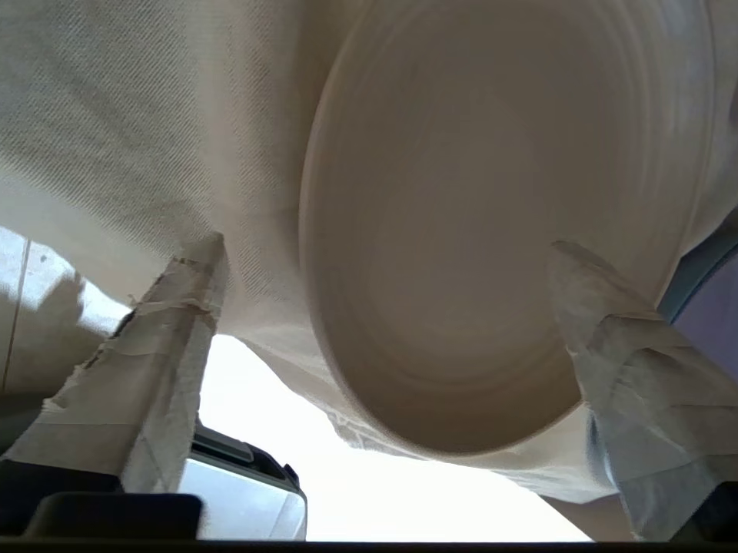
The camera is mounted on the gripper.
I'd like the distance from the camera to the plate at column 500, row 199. Roughly 197 millimetres from the viewpoint.
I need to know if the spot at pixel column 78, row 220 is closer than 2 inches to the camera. No.
